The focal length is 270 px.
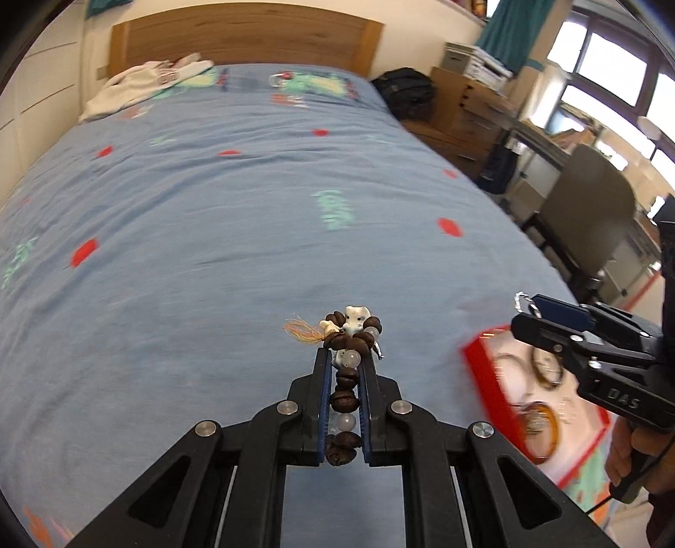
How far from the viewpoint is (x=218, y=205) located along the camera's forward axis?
0.318 meters

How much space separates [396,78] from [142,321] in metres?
1.670

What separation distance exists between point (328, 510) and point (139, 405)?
0.164 metres

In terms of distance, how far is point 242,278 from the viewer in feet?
0.813

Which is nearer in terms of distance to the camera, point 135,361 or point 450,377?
point 135,361

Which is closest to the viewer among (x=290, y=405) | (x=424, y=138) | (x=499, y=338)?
(x=290, y=405)

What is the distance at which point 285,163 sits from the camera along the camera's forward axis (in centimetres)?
43.1

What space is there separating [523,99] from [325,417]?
2.185 metres

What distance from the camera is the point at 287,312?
0.235 meters

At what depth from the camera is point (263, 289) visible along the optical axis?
0.809 ft

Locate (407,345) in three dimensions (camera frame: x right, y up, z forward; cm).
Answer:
(6.7, -6.8, 24.0)

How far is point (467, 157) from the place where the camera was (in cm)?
153.2

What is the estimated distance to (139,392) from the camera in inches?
5.96

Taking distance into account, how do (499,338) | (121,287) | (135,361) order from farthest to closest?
(499,338)
(121,287)
(135,361)

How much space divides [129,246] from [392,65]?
176.4cm

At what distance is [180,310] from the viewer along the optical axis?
20.9 centimetres

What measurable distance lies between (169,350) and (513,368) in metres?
0.360

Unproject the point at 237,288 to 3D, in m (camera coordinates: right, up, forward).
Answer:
(-0.096, -0.013, 0.240)

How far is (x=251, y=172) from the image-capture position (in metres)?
0.388

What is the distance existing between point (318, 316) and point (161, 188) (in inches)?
12.07

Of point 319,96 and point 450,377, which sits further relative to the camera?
point 319,96

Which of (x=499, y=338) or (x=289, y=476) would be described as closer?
(x=289, y=476)

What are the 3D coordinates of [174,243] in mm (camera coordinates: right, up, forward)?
(-184, 37, 258)
